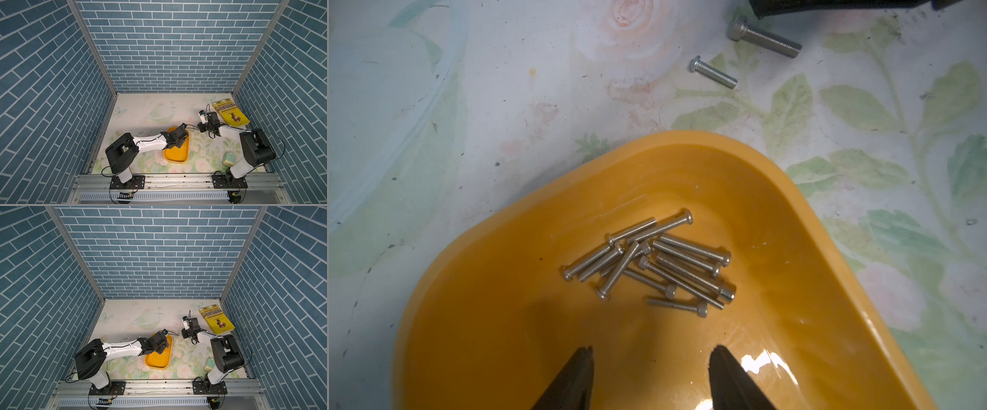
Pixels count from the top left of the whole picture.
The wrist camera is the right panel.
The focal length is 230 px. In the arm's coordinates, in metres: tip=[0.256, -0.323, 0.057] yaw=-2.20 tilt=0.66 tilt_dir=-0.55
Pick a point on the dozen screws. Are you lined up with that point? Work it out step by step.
Dozen screws: at (649, 263)
Spot straight below the gripper: (655, 323)
Gap right in the picture ≈ -0.003 m
Gap up in the picture ≈ 0.033 m
Picture right, in the arm's axes = (cos(yaw), sin(yaw)) = (cos(-2.20), sin(-2.20)) = (-0.589, -0.808)
Picture up, in the arm's axes = (-sin(yaw), cos(yaw)) = (0.808, -0.589)
Move = gap right × picture right + gap up × picture up = -0.003 × (-0.589, -0.808) + 0.033 × (0.808, -0.589) = (0.028, -0.017) m
Goal = tip + move = (0.256, -0.323) + (0.028, -0.017) = (0.284, -0.340) m
Length of the move = √(0.028² + (-0.017)²) = 0.033 m
Lined up (within 0.02 m)? 0.033 ≥ 0.02, so no
